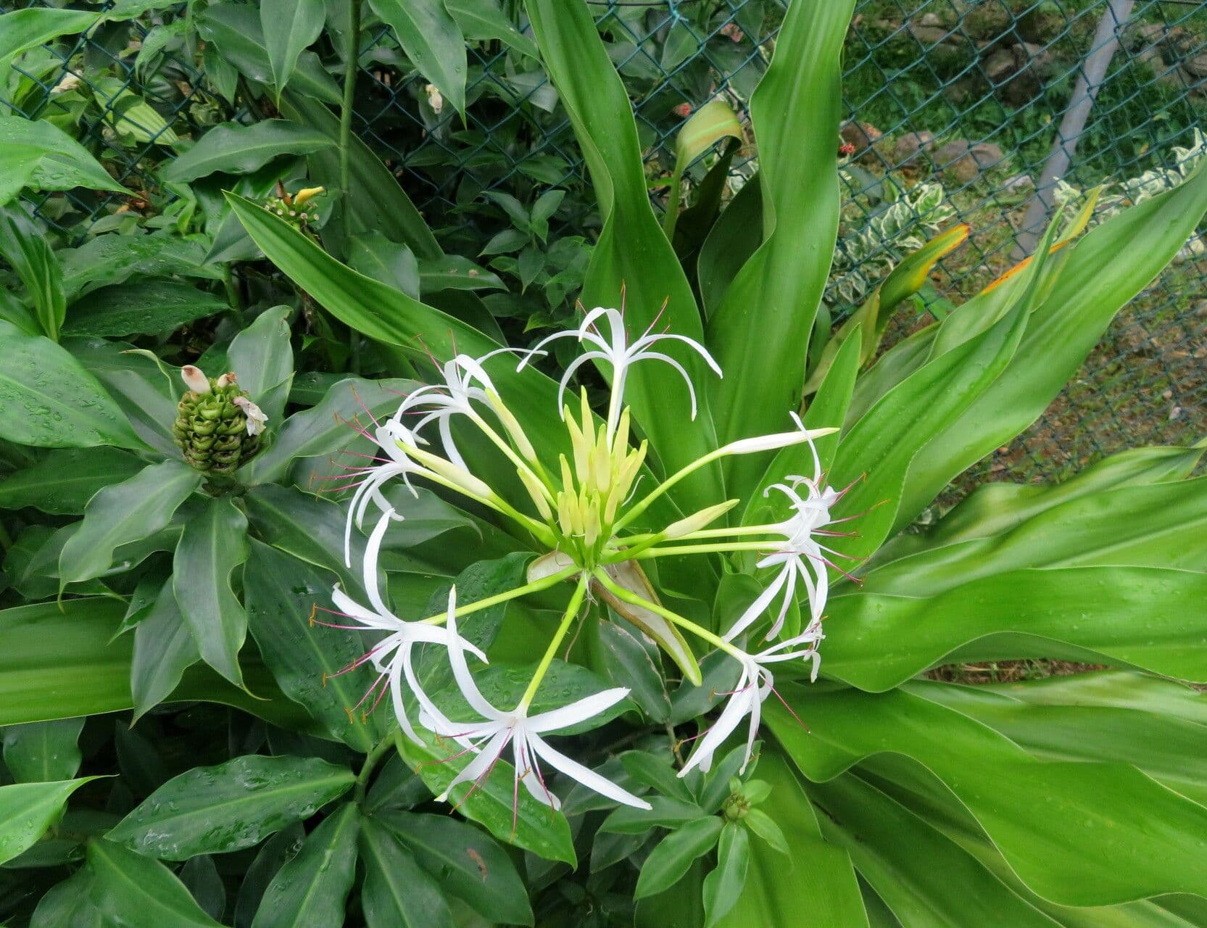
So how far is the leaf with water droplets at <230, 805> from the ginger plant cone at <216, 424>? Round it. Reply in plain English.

The leaf with water droplets at <230, 805> and the ginger plant cone at <216, 424> are 22 centimetres apart.

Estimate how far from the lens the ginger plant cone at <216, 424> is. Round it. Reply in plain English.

The camera is separated from the ginger plant cone at <216, 424> by 64 centimetres.

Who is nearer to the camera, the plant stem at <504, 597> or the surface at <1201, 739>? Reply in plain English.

Of the plant stem at <504, 597> and the surface at <1201, 739>, the shallower in depth is the plant stem at <504, 597>.

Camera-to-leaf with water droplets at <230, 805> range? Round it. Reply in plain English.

The estimated depth of the leaf with water droplets at <230, 805> from the camera is 63 centimetres.

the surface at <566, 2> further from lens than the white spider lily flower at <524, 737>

Yes.

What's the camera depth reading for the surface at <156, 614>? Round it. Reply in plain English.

The camera sees the surface at <156, 614> at a depth of 66 centimetres.

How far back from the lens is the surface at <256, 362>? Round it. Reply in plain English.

The z-distance from the camera to the surface at <256, 362> is 71 centimetres.

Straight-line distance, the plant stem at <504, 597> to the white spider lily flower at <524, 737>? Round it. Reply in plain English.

distance from the plant stem at <504, 597> to the white spider lily flower at <524, 737> is roughly 8 centimetres

